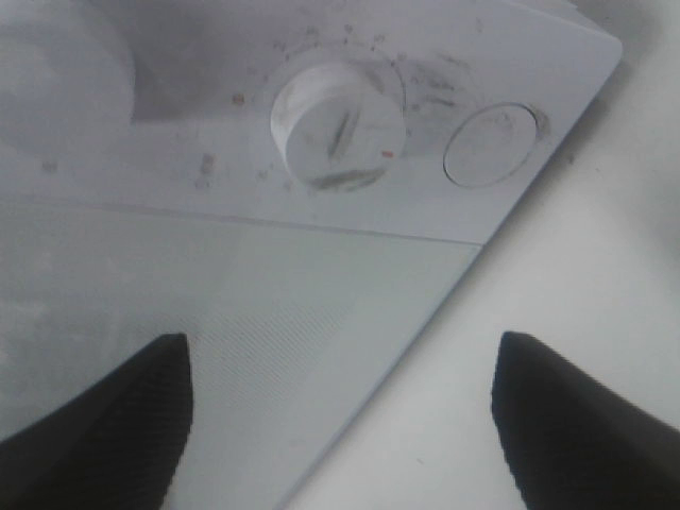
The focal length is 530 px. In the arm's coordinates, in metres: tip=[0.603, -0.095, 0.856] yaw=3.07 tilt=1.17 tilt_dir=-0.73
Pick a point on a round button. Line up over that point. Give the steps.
Round button: pixel (489, 145)
Where the gripper would land: (648, 371)
Offset right in the picture ≈ -0.016 m
Offset up in the picture ≈ 0.076 m
Picture right, in the arm's axes = (cos(yaw), sin(yaw)) = (cos(3.07), sin(3.07)) = (-0.997, 0.072)
Picture up, in the arm's axes = (-sin(yaw), cos(yaw)) = (-0.072, -0.997)
Move = offset right × picture right + offset up × picture up = -0.016 × (-0.997, 0.072) + 0.076 × (-0.072, -0.997) = (0.010, -0.077) m
Goal = tip + move = (0.603, -0.095) + (0.010, -0.077) = (0.613, -0.172) m
Distance to move = √(0.010² + (-0.077)²) = 0.078 m
Lined up before the move (within 0.02 m)? 0.078 ≥ 0.02, so no
